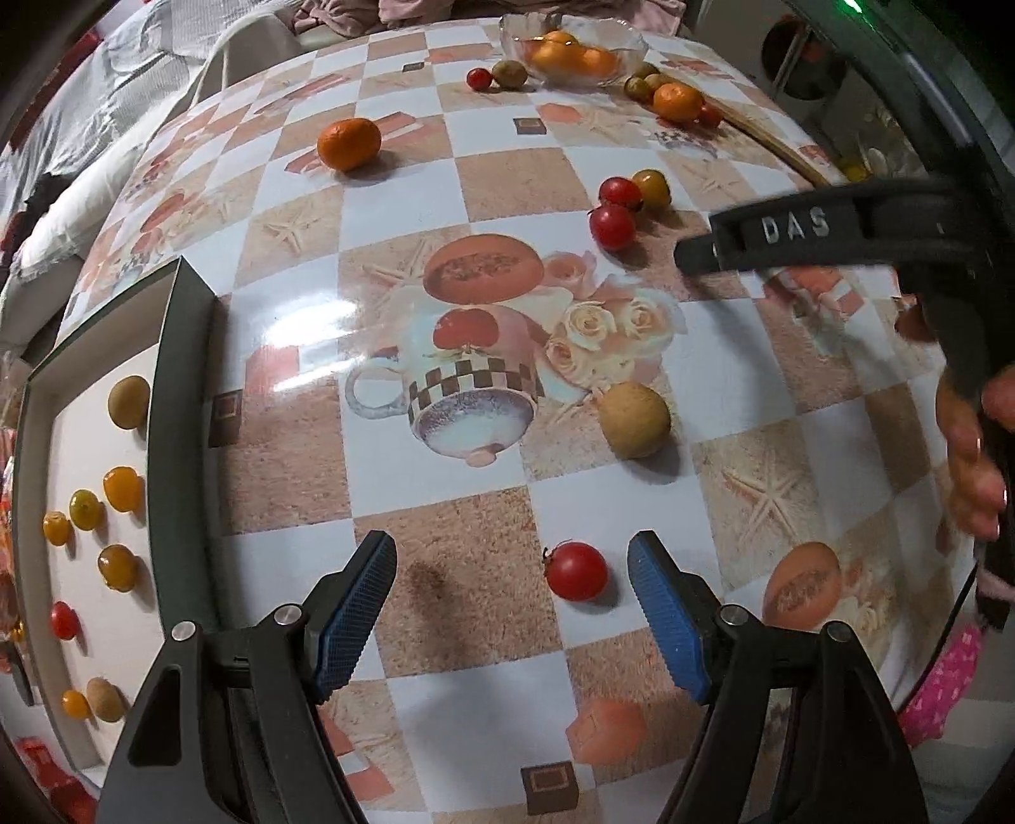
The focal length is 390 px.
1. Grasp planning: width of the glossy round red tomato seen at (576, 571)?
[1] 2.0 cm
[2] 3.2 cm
1
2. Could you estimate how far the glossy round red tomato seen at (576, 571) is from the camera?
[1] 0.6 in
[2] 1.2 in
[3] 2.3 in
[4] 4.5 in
4
